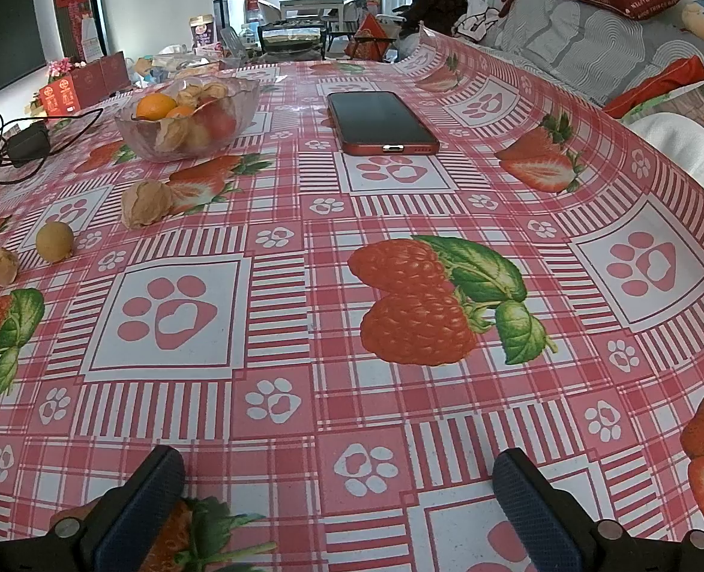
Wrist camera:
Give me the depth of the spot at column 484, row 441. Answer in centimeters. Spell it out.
Eleven centimetres.

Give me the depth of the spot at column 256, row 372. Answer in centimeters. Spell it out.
Thirteen centimetres.

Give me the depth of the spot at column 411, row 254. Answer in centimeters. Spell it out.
Eighteen centimetres.

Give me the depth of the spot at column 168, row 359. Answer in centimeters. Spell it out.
Thirteen centimetres.

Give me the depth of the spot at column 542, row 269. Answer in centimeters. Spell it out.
Eighteen centimetres.

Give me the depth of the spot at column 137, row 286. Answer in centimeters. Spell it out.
Sixteen centimetres.

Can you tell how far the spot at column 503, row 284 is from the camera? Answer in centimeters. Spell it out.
Seventeen centimetres.

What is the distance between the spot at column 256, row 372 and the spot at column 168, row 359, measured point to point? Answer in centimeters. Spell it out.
Four centimetres.

